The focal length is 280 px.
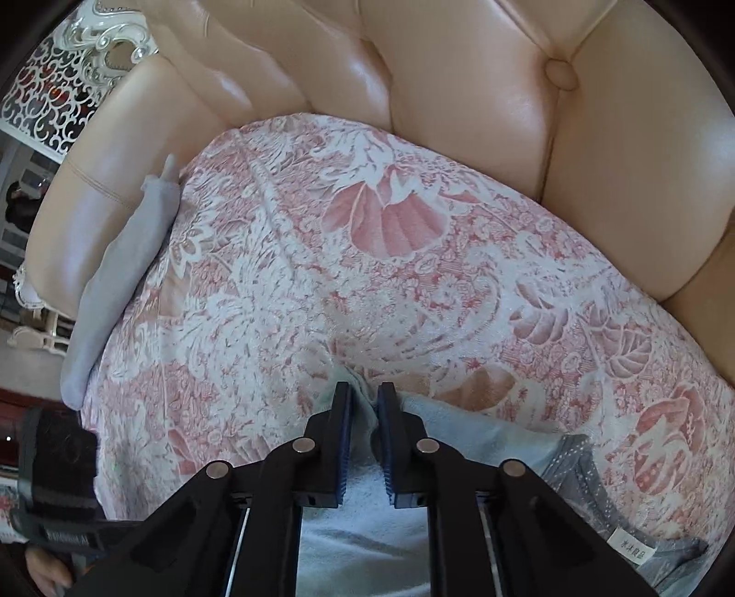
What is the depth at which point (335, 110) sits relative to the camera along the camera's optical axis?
23.8cm

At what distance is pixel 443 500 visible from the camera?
0.056 meters

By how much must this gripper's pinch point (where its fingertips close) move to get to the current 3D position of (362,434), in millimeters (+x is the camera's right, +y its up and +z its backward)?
(0, -20, 2)

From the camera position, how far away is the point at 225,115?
321 millimetres

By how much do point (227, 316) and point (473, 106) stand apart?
9.06 inches

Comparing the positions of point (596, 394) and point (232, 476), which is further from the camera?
point (596, 394)

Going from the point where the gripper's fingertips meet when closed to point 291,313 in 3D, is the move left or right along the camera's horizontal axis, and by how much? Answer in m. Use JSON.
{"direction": "left", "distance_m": 0.044}

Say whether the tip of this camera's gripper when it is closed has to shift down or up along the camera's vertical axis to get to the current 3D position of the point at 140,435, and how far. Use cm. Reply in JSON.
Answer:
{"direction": "down", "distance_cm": 7.3}

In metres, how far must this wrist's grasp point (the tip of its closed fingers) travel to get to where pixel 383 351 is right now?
0.033

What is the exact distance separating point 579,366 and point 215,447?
23.1cm

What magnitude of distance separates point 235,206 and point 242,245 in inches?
2.16

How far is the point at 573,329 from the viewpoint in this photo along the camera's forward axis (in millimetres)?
128

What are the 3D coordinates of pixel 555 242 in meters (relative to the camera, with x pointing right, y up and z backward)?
(0.128, 0.048, -0.149)

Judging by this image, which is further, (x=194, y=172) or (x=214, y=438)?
(x=194, y=172)

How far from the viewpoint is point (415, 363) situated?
0.487 feet

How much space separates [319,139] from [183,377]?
0.814 feet

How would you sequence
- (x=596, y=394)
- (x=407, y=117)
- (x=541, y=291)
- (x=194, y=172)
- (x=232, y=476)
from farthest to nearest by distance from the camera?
(x=194, y=172) → (x=407, y=117) → (x=541, y=291) → (x=596, y=394) → (x=232, y=476)

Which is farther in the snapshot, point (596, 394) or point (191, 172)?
point (191, 172)

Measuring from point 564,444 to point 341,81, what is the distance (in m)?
0.312

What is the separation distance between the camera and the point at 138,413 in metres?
0.191

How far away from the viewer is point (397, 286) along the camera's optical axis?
0.164m

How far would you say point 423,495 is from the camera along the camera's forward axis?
6.5 cm

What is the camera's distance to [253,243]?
205 millimetres

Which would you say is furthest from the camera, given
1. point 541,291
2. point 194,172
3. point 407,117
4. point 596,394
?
point 194,172

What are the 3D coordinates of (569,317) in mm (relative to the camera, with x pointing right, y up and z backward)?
(121, -1, -131)

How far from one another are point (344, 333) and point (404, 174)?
0.428 ft

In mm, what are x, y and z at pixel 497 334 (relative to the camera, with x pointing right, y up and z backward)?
(75, -10, -143)
